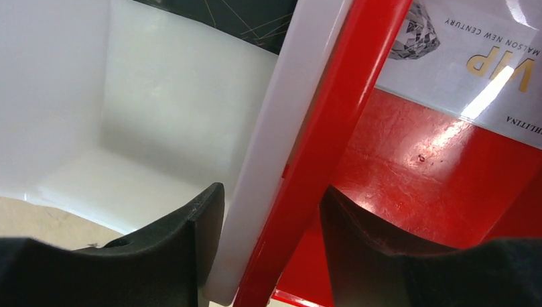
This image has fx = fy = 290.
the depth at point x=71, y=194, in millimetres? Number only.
178
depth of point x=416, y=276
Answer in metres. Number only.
0.049
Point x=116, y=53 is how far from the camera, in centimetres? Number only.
16.5
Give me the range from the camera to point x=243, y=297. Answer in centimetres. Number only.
11.7
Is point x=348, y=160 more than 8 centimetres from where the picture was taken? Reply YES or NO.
YES.
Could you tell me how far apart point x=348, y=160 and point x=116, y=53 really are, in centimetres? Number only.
14.3
